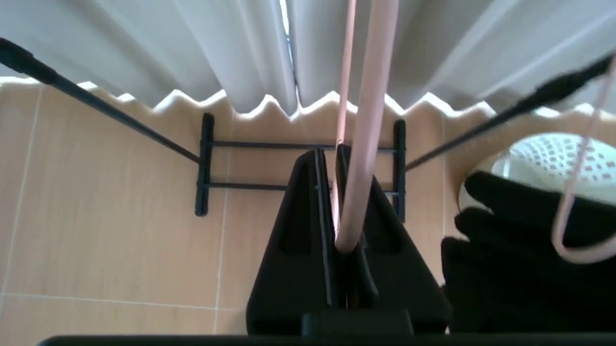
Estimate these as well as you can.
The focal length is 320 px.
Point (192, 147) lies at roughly 1.28 metres from the camera.
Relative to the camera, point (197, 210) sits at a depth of 1.22 metres.
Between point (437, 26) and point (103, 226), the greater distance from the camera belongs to point (103, 226).
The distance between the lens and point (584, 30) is 0.73 metres.
